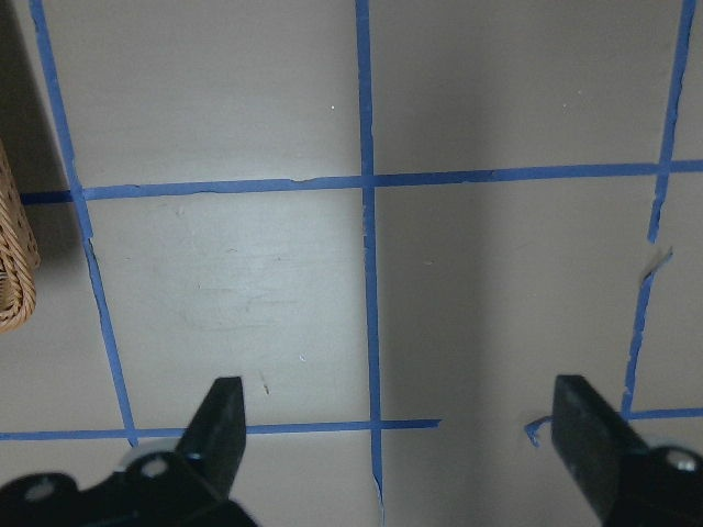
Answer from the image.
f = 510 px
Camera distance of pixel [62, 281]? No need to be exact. The range from the camera to pixel [62, 281] is 436 millimeters.
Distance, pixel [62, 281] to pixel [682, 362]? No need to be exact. A string stretched from pixel [62, 281] to pixel [682, 362] would measure 549 millimeters.
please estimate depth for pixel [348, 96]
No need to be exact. From where the picture was taken, pixel [348, 96] is about 394 millimeters away.
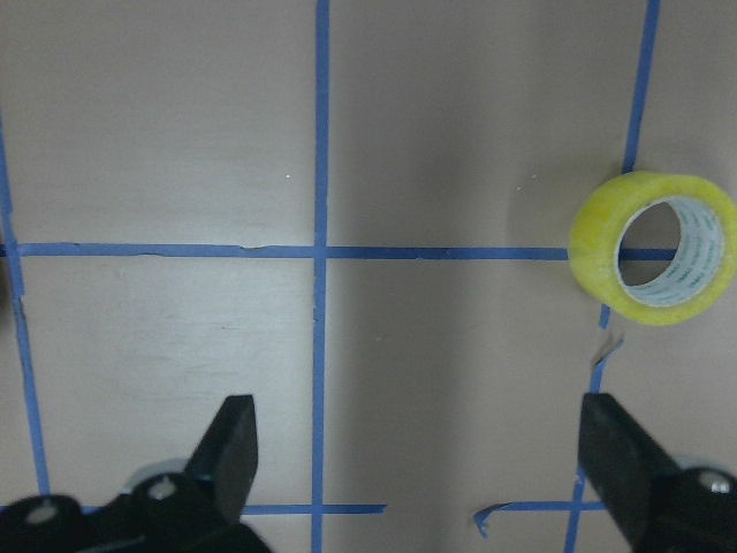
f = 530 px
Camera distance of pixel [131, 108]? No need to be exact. The range from the camera to pixel [131, 108] is 388 millimeters.
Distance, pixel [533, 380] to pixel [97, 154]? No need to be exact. A string stretched from pixel [533, 380] to pixel [97, 154] would measure 383 millimeters.
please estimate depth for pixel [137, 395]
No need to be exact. From where the picture was taken, pixel [137, 395] is about 423 millimeters away.
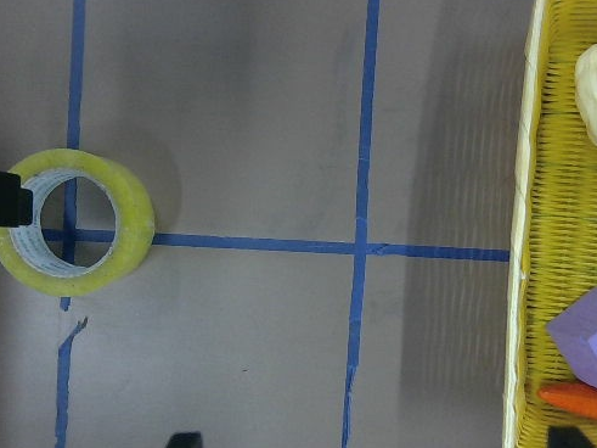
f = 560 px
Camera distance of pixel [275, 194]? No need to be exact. The range from the camera to pixel [275, 194] is 480 millimeters.
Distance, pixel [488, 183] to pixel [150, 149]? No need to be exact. A string stretched from pixel [488, 183] to pixel [150, 149] would measure 289 millimeters.
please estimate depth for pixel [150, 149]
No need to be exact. From where the picture was taken, pixel [150, 149] is about 480 millimeters away.
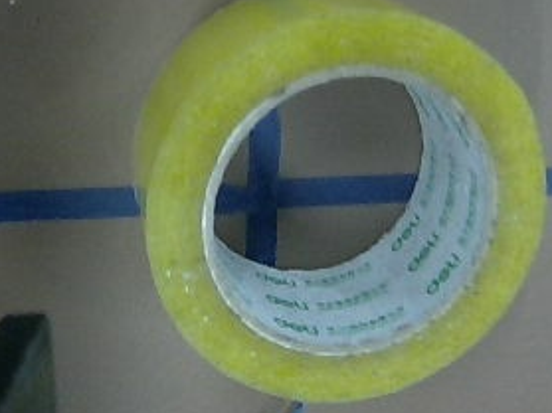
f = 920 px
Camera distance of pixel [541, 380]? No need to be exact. The range from the camera to pixel [541, 380] is 306 millimeters.
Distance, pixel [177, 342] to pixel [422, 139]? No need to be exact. A string stretched from pixel [177, 342] to pixel [422, 139] would measure 95 millimeters.
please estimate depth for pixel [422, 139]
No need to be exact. From where the picture was taken, pixel [422, 139] is about 273 millimeters away.
